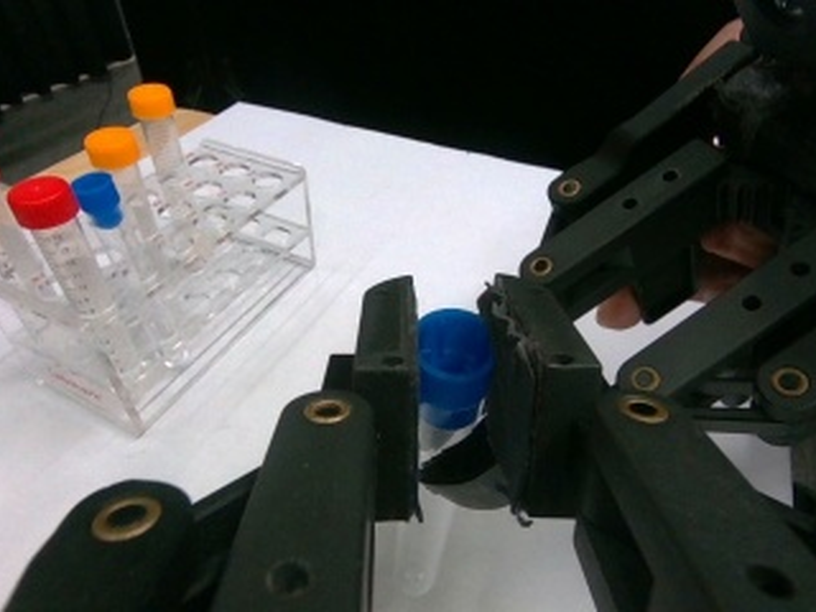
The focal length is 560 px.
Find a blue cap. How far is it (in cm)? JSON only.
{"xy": [95, 184], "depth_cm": 22.1}
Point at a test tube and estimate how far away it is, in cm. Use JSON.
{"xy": [42, 197], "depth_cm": 19.6}
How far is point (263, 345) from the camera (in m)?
0.317
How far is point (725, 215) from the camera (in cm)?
13.1
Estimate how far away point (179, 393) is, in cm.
28.8
